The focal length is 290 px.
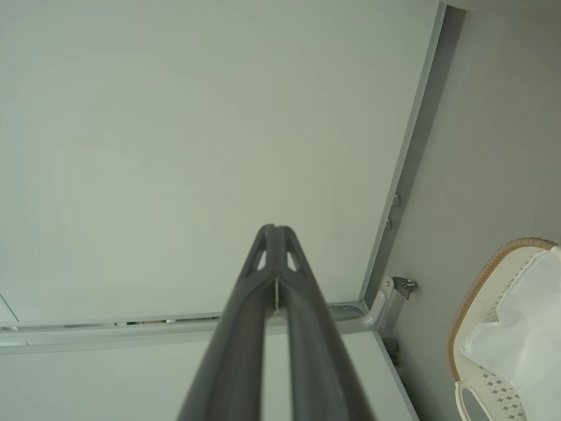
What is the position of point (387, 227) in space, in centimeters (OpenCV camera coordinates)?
(35.0, 5.5, 96.1)

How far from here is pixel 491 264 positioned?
0.411 m

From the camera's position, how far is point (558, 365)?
406 millimetres

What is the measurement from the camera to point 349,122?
69.4cm

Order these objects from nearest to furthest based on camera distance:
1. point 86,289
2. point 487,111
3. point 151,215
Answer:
point 487,111, point 151,215, point 86,289

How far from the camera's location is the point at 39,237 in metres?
0.723

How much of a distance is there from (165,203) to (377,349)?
2.424ft

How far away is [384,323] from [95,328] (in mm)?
947

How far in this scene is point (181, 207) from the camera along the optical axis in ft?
2.448

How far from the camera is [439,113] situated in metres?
0.719

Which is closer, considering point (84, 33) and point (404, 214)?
point (84, 33)

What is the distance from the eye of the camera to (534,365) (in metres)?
0.435

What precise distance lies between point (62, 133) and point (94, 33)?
226mm

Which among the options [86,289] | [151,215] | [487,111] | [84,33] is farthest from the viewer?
[86,289]

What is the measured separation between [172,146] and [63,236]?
0.400 m

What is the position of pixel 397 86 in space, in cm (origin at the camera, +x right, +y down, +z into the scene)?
(26.5, -28.2, 66.3)

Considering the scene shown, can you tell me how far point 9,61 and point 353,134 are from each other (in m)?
0.748

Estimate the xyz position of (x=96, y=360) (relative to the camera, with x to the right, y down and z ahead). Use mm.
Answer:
(-510, 418, 762)

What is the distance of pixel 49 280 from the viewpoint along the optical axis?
80.4 centimetres

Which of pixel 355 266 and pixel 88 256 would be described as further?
pixel 355 266

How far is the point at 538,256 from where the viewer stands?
38.5 cm

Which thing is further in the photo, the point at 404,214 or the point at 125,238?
the point at 404,214

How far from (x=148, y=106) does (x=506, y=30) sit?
0.714m
